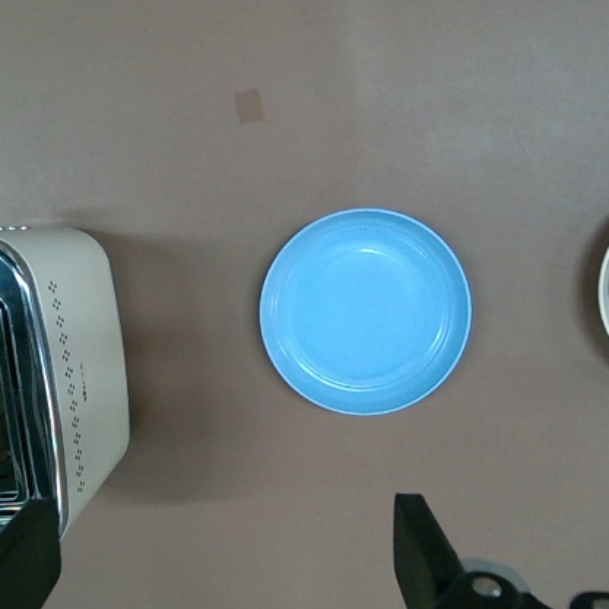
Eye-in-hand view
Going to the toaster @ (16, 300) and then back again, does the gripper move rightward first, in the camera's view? no
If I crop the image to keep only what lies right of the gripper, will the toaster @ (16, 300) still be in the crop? no
